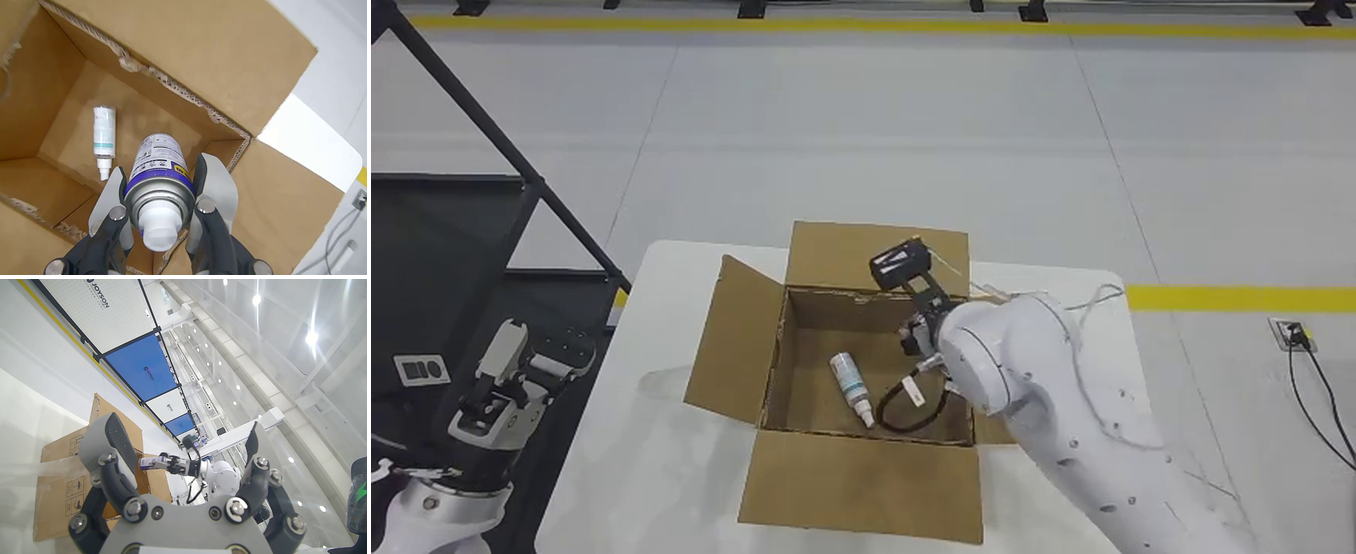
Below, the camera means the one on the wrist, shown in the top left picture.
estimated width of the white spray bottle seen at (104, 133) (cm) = 3.8
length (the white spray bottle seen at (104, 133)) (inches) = 5.4
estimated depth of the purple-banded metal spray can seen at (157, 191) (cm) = 9.5
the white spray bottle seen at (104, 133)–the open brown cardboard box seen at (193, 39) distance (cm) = 21.0
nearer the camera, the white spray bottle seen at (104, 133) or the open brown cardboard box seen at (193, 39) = open brown cardboard box
